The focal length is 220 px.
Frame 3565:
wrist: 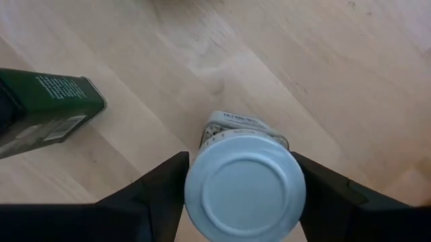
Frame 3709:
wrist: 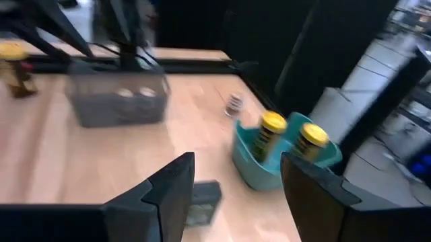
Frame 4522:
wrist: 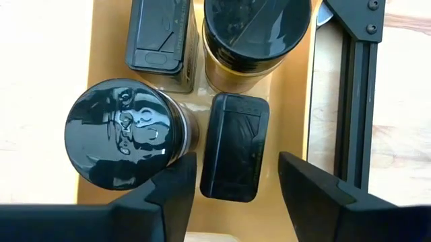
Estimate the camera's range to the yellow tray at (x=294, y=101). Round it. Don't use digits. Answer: Seventeen centimetres
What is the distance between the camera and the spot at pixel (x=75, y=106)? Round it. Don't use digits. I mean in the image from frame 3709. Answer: Forty-one centimetres
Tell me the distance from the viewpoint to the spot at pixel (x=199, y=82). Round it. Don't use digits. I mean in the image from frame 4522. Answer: Nineteen centimetres
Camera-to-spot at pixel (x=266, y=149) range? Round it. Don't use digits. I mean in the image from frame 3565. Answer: Eight centimetres
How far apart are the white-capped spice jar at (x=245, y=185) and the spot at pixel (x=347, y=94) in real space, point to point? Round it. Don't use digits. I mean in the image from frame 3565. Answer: Fourteen centimetres
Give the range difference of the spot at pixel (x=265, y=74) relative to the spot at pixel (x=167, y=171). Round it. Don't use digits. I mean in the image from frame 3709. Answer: One hundred fifty-five centimetres
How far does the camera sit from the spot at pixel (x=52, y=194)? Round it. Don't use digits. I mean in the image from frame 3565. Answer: Nineteen centimetres
